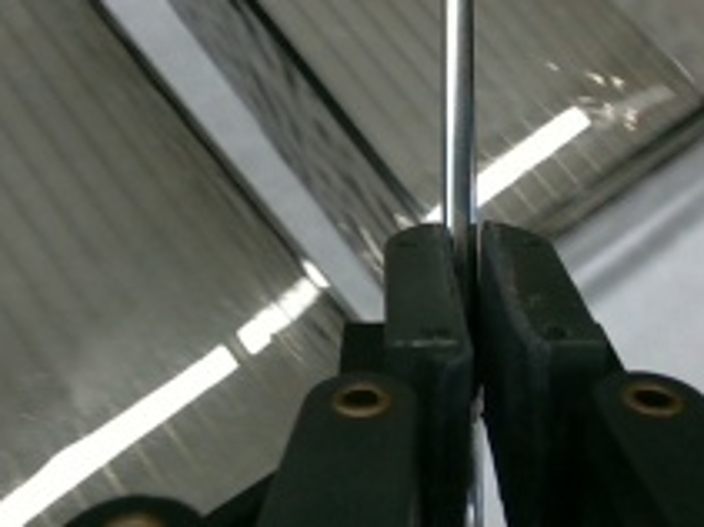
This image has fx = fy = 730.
* **sensor-to-surface at (538, 141) distance (inches):** 10.3
* **the surface at (31, 158) observed depth (inches):** 9.9
* **depth margin the surface at (161, 208) over the surface at (352, 195) (inches):** 1.5
* **the surface at (221, 105) depth from viewpoint (inches):** 10.4
* **sensor-to-surface at (131, 161) distance (inches):** 10.0
* **the surface at (575, 35) z distance from camera (inches):** 10.9
